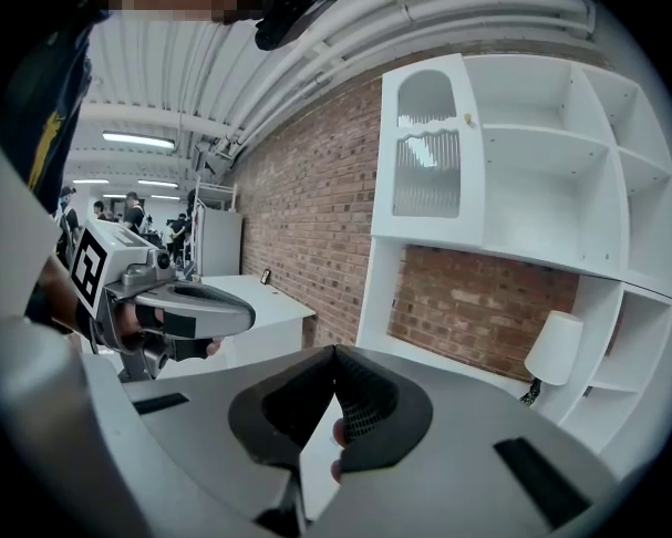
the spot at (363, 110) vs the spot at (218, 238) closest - The spot at (363, 110)
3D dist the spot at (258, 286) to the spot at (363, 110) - 66.1 inches
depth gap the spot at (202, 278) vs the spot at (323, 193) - 16.8 inches
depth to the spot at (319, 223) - 43.9 inches
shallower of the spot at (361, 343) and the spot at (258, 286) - The spot at (361, 343)
